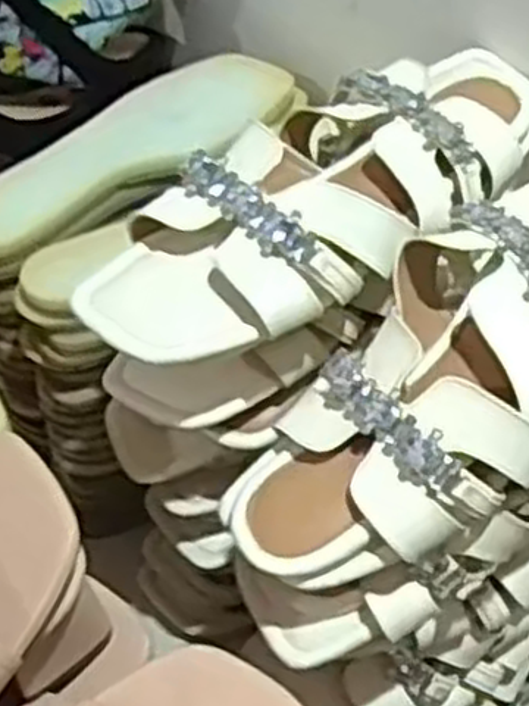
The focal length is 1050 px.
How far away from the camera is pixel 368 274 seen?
18.21 inches

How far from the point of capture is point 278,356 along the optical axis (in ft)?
1.568

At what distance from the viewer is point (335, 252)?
1.464ft

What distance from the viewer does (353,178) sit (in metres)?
0.499

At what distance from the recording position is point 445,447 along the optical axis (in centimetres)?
40.3

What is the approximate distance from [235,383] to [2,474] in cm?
12.2

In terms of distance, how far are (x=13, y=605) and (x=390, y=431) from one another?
0.503 ft

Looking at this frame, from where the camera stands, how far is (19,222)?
59.7 centimetres

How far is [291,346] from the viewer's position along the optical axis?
47.8 cm

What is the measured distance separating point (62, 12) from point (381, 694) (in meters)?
0.465

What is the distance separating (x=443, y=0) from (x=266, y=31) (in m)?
0.173

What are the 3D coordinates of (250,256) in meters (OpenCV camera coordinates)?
(-0.005, -0.040, 0.447)

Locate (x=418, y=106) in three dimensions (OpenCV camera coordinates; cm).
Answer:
(7.2, -11.4, 49.3)

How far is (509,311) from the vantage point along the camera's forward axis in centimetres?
42.7

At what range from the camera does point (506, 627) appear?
51.5 cm

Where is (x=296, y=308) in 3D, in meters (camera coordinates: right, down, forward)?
(0.014, -0.018, 0.437)
